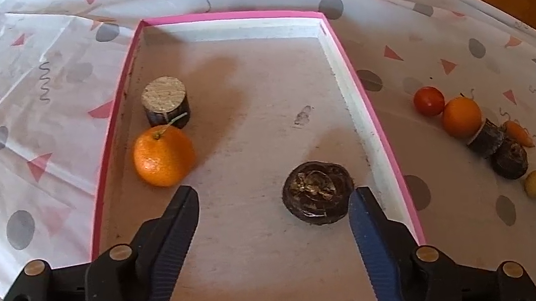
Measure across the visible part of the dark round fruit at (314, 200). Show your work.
True size ≈ 4.0 cm
Edge pixels: (308, 223), (326, 162)
Size in pixels = √((326 - 308)² + (223 - 162)²) = 64 px
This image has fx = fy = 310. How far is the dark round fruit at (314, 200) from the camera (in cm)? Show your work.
Distance = focal length × true size / size in pixels = 310 × 4.0 / 64 = 19.4 cm
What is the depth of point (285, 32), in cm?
31.2
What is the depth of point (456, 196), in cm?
21.5
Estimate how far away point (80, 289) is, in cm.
6.1
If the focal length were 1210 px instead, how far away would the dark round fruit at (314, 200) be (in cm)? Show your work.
Distance = focal length × true size / size in pixels = 1210 × 4.0 / 64 = 75.6 cm
